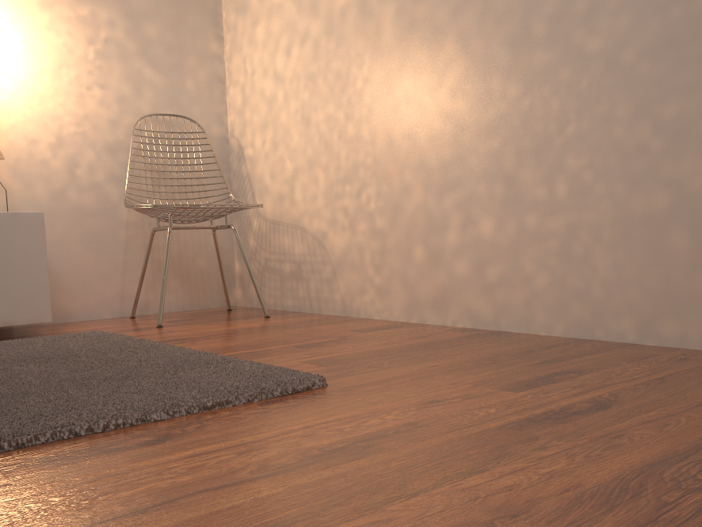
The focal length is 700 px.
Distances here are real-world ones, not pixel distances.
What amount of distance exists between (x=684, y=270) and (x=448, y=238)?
0.80 m

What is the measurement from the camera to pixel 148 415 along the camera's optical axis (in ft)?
3.93

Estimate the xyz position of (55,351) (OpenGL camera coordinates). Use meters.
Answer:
(-0.83, -0.25, -1.94)

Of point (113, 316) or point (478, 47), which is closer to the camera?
point (478, 47)

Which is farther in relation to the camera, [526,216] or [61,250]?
[61,250]

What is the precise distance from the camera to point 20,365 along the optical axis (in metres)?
1.72

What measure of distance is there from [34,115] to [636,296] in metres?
2.38

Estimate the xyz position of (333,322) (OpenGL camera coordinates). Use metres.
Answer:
(-0.06, -0.22, -2.62)

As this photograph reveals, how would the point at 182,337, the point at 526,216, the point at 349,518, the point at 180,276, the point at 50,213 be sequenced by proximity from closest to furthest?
the point at 349,518, the point at 526,216, the point at 182,337, the point at 50,213, the point at 180,276

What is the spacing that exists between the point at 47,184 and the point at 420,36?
1.62m

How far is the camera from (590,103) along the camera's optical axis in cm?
199

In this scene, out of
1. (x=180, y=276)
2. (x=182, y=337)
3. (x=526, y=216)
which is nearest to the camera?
(x=526, y=216)

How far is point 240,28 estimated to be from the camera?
10.9 feet

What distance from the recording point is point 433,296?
2462mm

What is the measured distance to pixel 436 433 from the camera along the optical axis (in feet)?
3.53

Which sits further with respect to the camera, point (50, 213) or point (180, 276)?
point (180, 276)

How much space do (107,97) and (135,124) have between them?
0.17m

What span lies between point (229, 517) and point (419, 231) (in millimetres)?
1828

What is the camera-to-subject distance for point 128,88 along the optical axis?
3130 millimetres

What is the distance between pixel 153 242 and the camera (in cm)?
320

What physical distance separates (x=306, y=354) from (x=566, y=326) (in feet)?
2.56

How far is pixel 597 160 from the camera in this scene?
1.98 meters

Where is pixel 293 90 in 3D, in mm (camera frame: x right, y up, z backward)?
(-245, 732, -3034)
